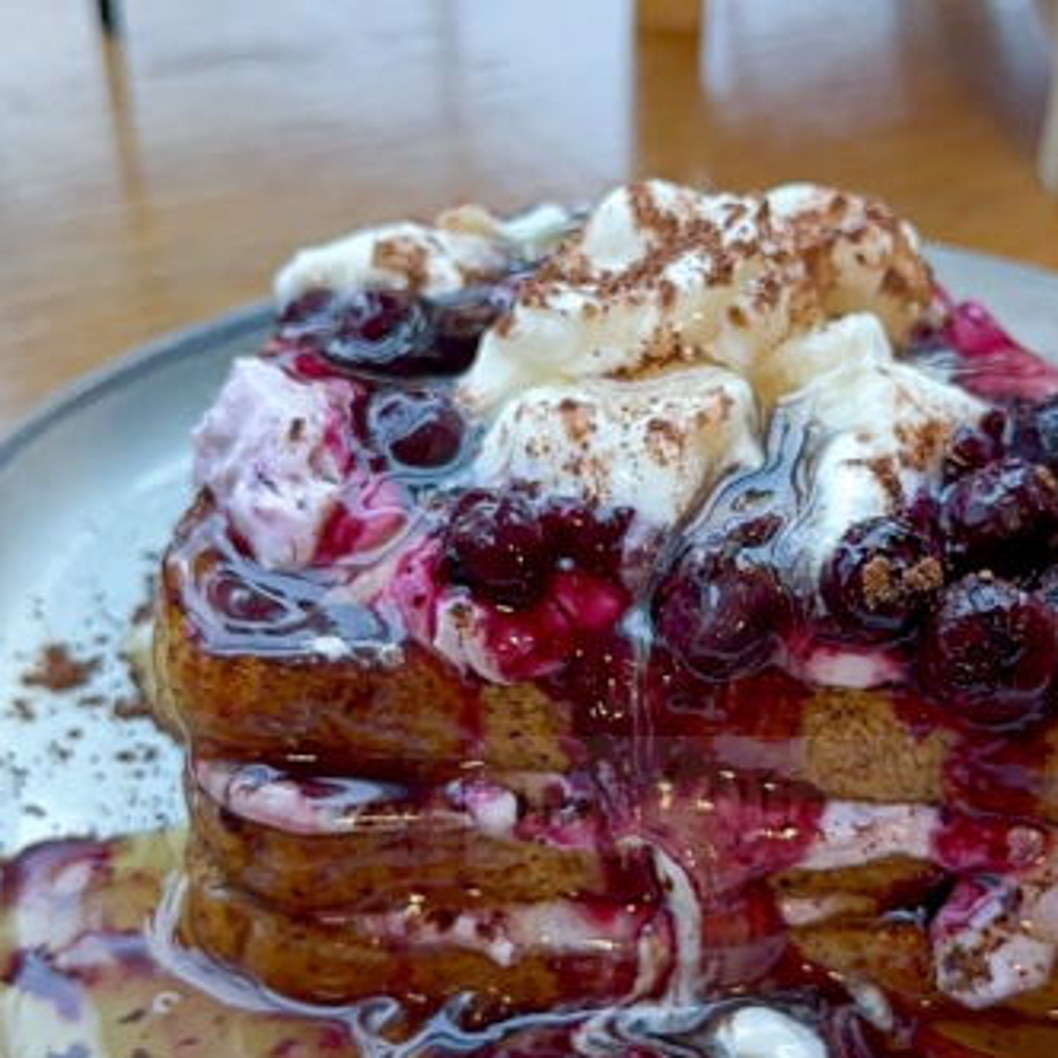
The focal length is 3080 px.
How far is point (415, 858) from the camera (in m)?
0.325
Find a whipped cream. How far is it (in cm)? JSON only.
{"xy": [699, 285], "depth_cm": 33.1}
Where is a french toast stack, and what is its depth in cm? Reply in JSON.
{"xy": [693, 635], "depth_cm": 30.5}
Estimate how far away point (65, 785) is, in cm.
34.3
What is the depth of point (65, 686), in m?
0.352
